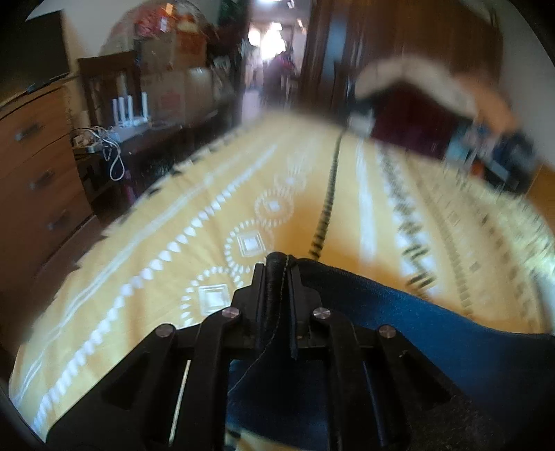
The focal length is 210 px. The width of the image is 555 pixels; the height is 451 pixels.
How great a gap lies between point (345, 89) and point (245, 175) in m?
1.628

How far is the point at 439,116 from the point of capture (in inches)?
41.63

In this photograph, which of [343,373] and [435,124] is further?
[435,124]

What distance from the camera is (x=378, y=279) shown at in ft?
0.993

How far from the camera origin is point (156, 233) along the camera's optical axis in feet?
0.971

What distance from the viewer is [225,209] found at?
368mm

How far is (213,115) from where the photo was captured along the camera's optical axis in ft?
4.793

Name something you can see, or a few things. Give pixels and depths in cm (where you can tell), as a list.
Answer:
- yellow bedspread (295,215): 38.9 cm
- wooden dresser (37,187)
- blue pants (433,333): 15.0 cm
- dark low table (137,142): 91.8 cm
- bright doorway (273,45): 177.2 cm

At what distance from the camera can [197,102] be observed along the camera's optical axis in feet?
4.047

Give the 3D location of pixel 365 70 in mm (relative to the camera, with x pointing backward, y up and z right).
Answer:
(-1284, 1253, 748)

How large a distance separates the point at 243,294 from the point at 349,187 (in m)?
0.493

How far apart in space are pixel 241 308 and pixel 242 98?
2176 mm

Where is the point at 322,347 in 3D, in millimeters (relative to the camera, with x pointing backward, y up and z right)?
(-63, -42, 17)

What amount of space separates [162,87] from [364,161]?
1277 millimetres

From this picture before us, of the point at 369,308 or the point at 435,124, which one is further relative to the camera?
the point at 435,124

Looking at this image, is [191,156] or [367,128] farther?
[367,128]

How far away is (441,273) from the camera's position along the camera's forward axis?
0.322 metres

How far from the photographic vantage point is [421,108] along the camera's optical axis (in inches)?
42.03
